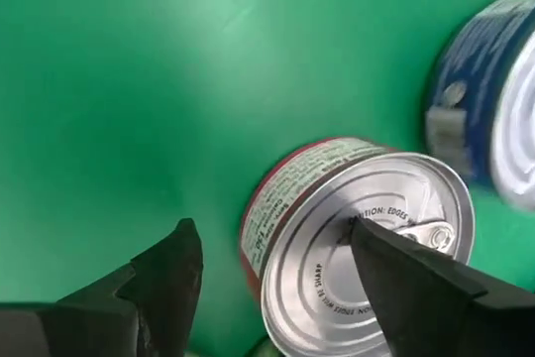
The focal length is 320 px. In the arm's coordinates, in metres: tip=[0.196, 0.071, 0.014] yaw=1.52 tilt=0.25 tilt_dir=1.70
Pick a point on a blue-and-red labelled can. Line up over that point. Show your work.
Blue-and-red labelled can: pixel (494, 114)
Going straight down, the gripper lands at: (280, 235)
Gap right in the image ≈ 0.073 m
Gap up in the image ≈ 0.040 m
Image right, in the arm's axes = (cos(yaw), sin(yaw)) = (cos(1.52), sin(1.52)) = (0.051, 0.999)
Image up, in the arm's axes = (-sin(yaw), cos(yaw)) = (-0.999, 0.051)
Move = gap right · image right + gap up · image up = 0.073 · (0.051, 0.999) + 0.040 · (-0.999, 0.051) = (-0.036, 0.075) m
Goal = tip + move = (0.196, 0.071) + (-0.036, 0.075) = (0.160, 0.146) m
Length of the move = √((-0.036)² + 0.075²) = 0.083 m
Lined up before moving (within 0.02 m)? 0.083 ≥ 0.02, so no
